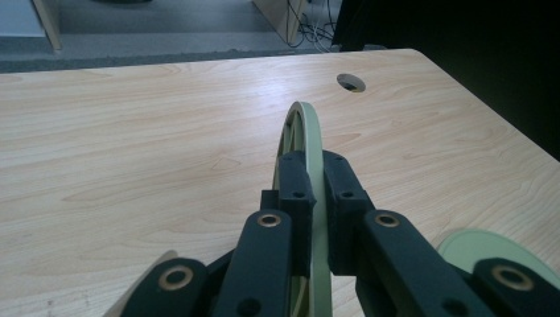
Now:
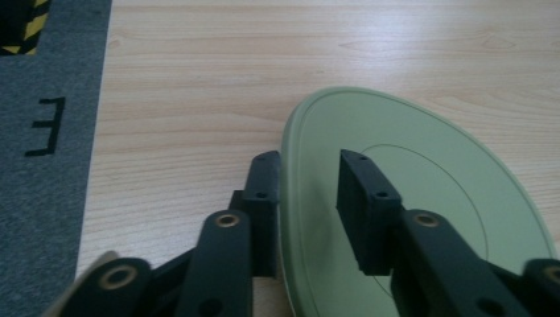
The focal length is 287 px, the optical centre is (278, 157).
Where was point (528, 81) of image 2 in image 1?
[242, 197]
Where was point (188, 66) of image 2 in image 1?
out of view
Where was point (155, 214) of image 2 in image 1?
out of view
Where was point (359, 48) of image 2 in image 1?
[84, 198]
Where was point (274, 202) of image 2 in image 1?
on the gripper
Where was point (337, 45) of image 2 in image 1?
[60, 200]
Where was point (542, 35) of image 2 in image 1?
[266, 149]
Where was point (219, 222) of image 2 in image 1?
on the gripper
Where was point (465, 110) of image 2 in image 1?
[174, 241]
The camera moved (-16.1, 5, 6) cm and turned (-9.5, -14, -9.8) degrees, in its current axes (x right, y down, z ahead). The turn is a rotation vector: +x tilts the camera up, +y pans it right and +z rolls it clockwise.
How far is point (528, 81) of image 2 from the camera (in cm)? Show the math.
Same point in image 1: (242, 197)
Lens distortion: small
With the camera's turn undone = (242, 197) rotated by (9.5, 14, 9.8) degrees = (310, 148)
Shift in x = 310 - 528 = -218 px
Pixels from centre = 310 - 278 = 32 px
Depth = (focal length · move right - pixels from centre · move ahead) / shift = (287 · (-16.1) - 32 · 6) / (-218) = (-4620.7 - 192) / (-218) = -4812.7 / (-218) = 22.1 cm
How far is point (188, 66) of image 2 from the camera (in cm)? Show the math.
Same point in image 1: out of view, so can't triangulate
Depth by eye ≈ 18.5 cm
